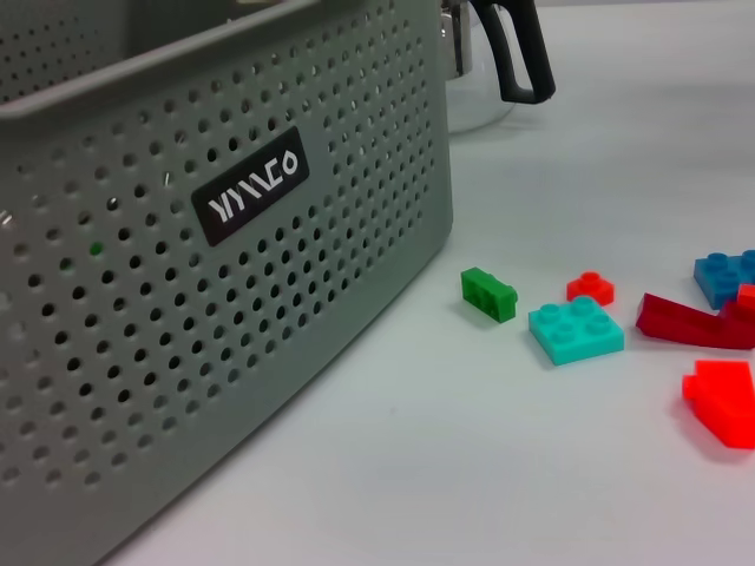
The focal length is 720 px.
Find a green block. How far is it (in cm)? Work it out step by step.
Pixel: (484, 291)
Endpoints: (462, 276), (515, 311)
Apparent size = sqrt((515 - 462)**2 + (311 - 276)**2) = 64 px
Actual size ~ 3.3 cm
Depth = focal length * actual size / apparent size = 720 * 3.3 / 64 = 37.1 cm
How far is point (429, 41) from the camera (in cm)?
35.2
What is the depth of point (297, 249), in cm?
29.2
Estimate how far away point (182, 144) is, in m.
0.236
